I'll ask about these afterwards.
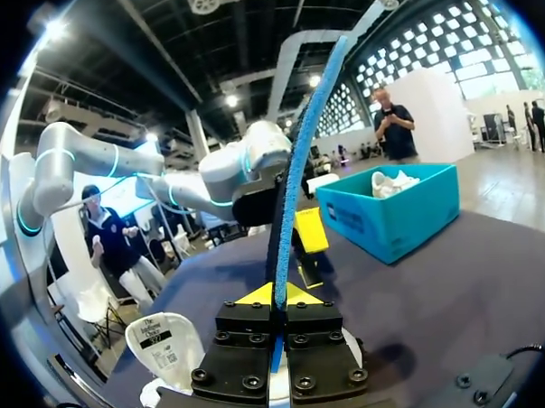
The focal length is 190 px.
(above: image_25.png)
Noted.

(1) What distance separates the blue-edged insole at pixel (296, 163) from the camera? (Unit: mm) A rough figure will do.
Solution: 80
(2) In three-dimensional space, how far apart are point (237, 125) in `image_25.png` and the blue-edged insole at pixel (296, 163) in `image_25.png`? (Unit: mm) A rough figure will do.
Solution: 7993
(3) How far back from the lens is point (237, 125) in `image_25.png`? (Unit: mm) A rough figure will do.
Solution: 7259
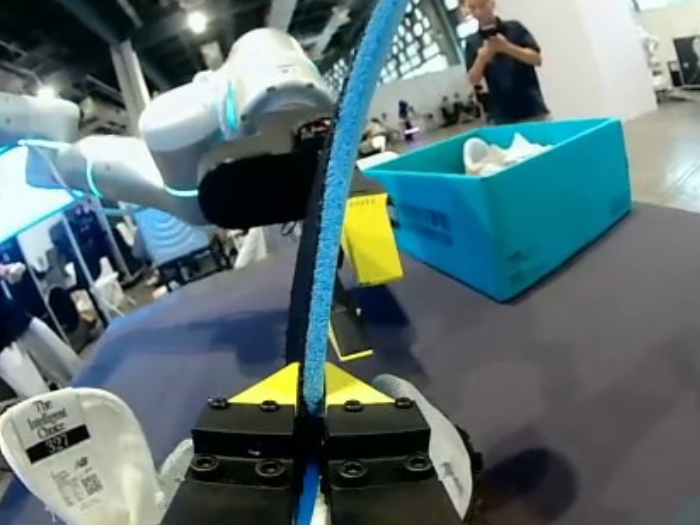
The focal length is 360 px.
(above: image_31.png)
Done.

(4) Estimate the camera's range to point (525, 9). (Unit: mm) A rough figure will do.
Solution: 4290
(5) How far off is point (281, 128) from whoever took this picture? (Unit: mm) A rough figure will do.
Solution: 250
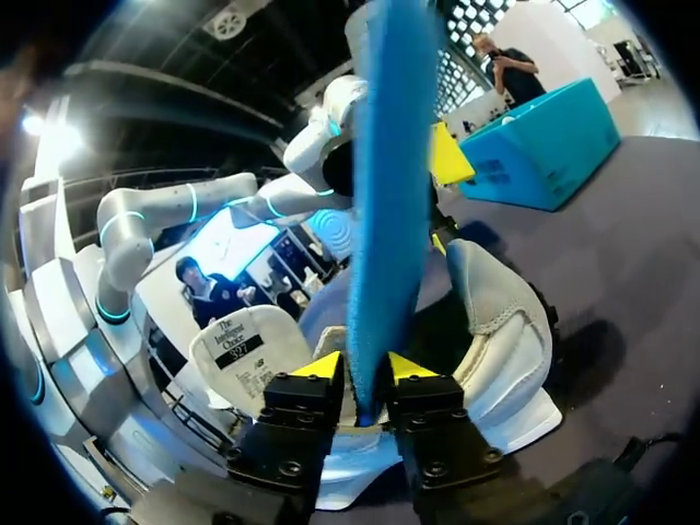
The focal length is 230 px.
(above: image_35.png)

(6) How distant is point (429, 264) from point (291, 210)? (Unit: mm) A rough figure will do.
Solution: 321
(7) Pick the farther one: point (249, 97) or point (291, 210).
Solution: point (249, 97)
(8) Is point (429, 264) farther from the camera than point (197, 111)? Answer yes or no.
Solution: No
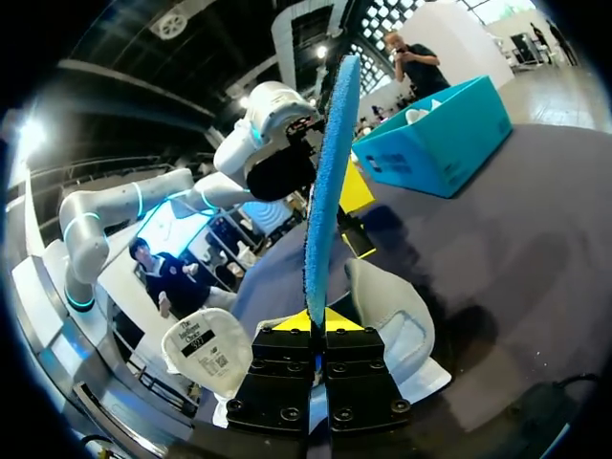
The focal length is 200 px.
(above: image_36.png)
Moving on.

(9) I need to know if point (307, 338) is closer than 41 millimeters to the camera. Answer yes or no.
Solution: No
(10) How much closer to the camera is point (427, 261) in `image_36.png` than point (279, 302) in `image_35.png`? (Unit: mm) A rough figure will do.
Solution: 3164
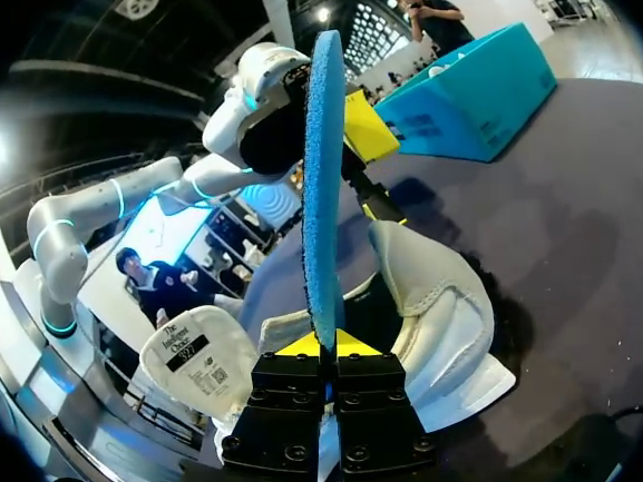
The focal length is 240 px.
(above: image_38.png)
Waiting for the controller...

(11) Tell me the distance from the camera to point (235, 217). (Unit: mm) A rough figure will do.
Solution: 4541
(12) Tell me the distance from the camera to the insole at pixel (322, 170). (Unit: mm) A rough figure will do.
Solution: 69
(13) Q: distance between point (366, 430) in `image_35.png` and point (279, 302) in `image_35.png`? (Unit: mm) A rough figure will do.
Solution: 3589
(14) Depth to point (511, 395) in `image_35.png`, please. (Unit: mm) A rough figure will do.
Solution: 83
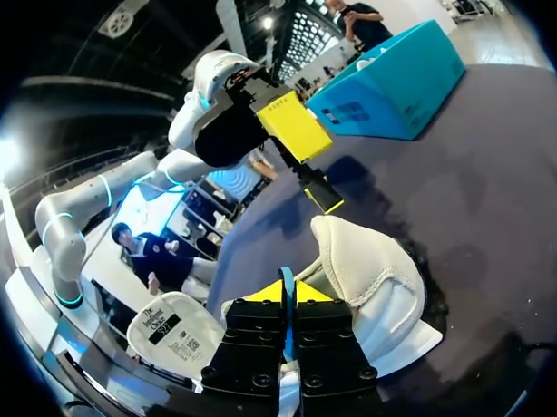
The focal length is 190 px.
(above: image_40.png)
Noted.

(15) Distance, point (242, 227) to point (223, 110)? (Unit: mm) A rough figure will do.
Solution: 611
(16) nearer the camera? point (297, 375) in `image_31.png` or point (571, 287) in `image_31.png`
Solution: point (297, 375) in `image_31.png`
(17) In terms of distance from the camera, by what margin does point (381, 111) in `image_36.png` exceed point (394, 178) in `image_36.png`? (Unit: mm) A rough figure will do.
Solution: 5172
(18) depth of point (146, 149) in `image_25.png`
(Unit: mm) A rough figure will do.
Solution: 1704
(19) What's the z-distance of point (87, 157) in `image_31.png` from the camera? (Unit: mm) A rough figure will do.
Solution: 413
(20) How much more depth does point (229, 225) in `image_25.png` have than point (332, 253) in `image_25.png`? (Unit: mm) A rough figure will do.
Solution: 3017
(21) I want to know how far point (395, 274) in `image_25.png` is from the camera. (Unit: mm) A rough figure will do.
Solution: 279
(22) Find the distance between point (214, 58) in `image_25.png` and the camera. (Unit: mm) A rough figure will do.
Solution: 3746
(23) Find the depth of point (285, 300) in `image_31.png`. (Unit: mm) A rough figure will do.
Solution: 562
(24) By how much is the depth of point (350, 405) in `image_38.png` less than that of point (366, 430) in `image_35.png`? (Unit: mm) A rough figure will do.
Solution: 34
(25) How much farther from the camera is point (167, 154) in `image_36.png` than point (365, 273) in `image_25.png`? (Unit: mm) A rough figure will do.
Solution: 4164
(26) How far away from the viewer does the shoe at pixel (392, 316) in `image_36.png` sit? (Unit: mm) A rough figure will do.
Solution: 106
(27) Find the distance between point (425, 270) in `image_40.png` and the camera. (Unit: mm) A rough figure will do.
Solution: 125
